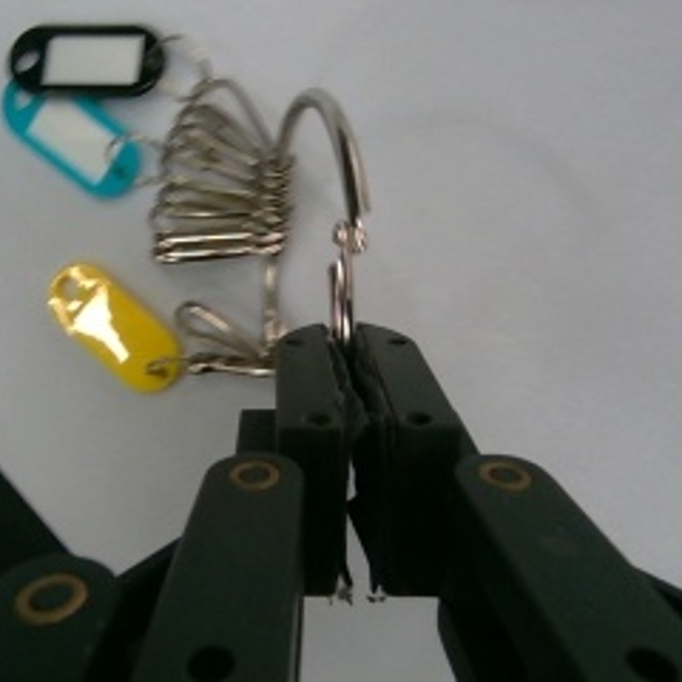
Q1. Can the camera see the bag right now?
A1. no

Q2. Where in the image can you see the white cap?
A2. not visible

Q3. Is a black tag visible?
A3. yes

